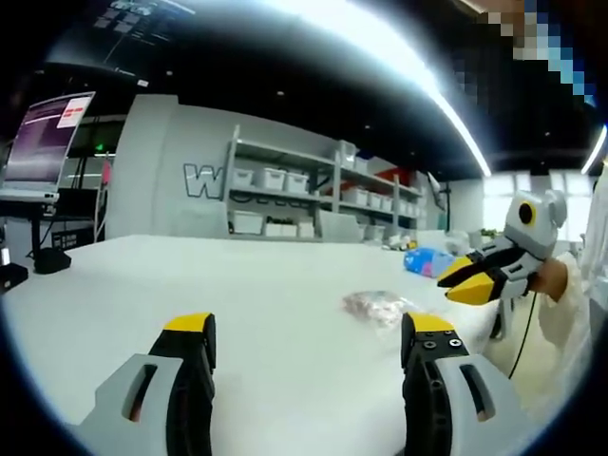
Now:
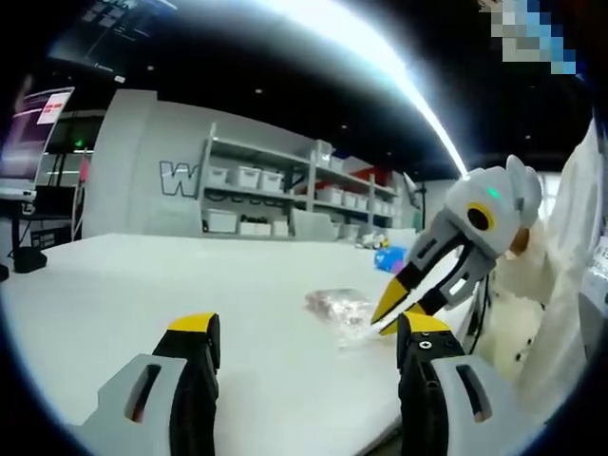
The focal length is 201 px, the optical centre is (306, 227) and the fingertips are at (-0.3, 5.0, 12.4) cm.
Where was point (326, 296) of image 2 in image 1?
[364, 298]
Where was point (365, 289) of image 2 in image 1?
[398, 290]
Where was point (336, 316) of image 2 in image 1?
[376, 317]
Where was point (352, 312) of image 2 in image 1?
[391, 313]
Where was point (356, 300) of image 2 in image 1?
[393, 302]
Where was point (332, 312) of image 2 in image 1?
[371, 313]
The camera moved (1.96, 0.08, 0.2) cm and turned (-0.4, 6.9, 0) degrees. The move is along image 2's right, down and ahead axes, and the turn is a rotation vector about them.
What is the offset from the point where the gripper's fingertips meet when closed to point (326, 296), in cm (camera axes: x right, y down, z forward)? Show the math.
Match in image 1: (364, 298)
Lens distortion: too large to triangulate
Depth by eye ≈ 24.7 cm
Right of the camera ≈ 2.6 cm
Down from the camera ≈ 8.9 cm
From the fingertips = (right, down, depth) - fingertips = (2.6, 8.9, 24.7) - (-0.3, 5.0, 12.4) = (2.9, 3.9, 12.3) cm
Between the fingers? no
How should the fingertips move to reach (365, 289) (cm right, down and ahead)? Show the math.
Match in image 1: (398, 290)
Lens distortion: too large to triangulate
Depth by eye ≈ 35.9 cm
Right of the camera ≈ 11.2 cm
Down from the camera ≈ 11.8 cm
From the fingertips = (right, down, depth) - fingertips = (11.2, 11.8, 35.9) - (-0.3, 5.0, 12.4) = (11.5, 6.8, 23.5) cm
Between the fingers? no
